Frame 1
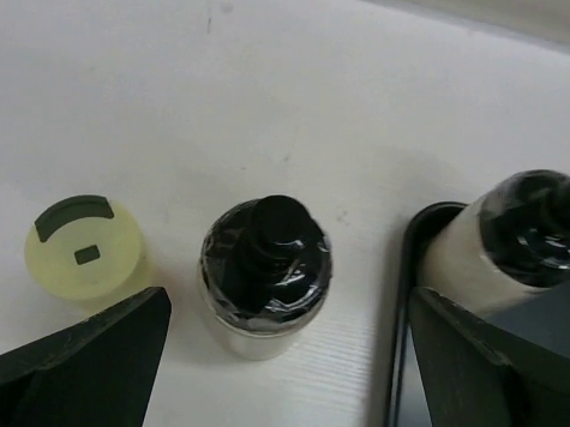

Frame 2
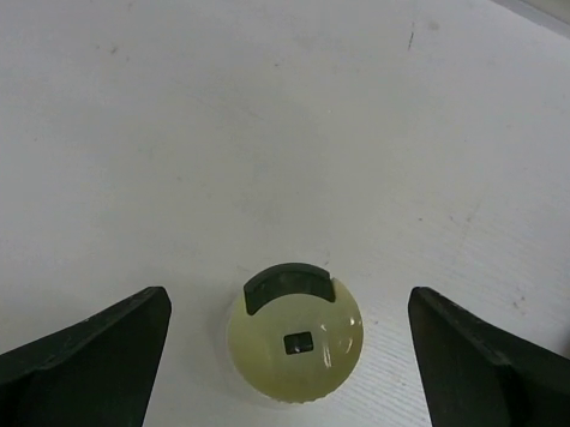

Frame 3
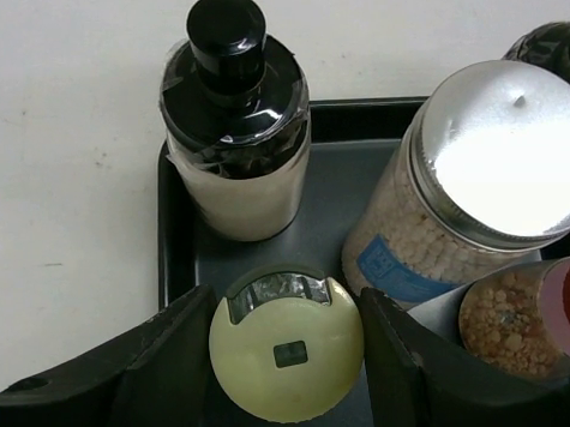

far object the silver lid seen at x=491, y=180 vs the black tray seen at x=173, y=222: The black tray.
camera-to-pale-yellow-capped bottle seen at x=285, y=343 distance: 0.137 m.
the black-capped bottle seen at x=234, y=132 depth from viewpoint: 0.175 m.
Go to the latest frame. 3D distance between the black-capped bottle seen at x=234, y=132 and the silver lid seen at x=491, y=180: 0.091 m.
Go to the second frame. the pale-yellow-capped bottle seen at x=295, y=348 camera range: 0.153 m.
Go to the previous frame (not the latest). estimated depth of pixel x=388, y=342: 0.262 m.
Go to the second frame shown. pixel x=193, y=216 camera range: 0.277 m.
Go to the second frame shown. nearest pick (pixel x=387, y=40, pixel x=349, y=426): Pixel x=349, y=426.
